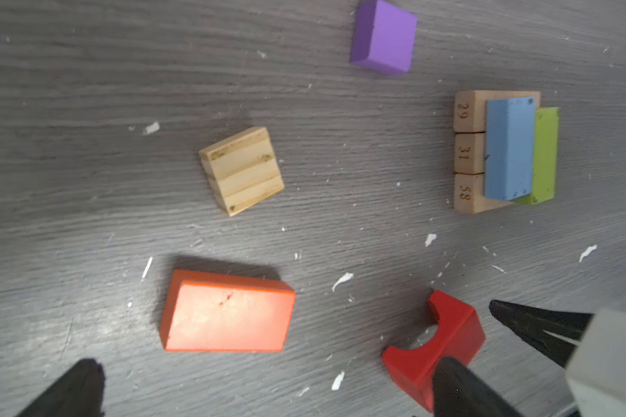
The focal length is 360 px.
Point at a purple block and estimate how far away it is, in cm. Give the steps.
Position in the image: (384, 35)
Edges: (354, 31), (415, 39)
Span in pixels = sqrt((415 - 354)**2 + (39 - 31)**2) = 62 px
Real span ~ 3.4 cm
Distance = focal length * real span / span in pixels = 360 * 3.4 / 62 = 19.7 cm
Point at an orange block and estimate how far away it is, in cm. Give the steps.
Position in the image: (225, 314)
Edges: (163, 309), (289, 323)
Span in pixels = sqrt((289 - 163)**2 + (323 - 309)**2) = 127 px
Real span ~ 6.3 cm
Distance = focal length * real span / span in pixels = 360 * 6.3 / 127 = 17.9 cm
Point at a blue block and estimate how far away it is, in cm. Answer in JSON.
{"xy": [509, 149], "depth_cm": 22.2}
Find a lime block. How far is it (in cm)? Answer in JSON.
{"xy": [546, 155], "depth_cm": 24.1}
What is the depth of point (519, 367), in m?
0.314
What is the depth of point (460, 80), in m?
0.237
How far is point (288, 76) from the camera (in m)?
0.179
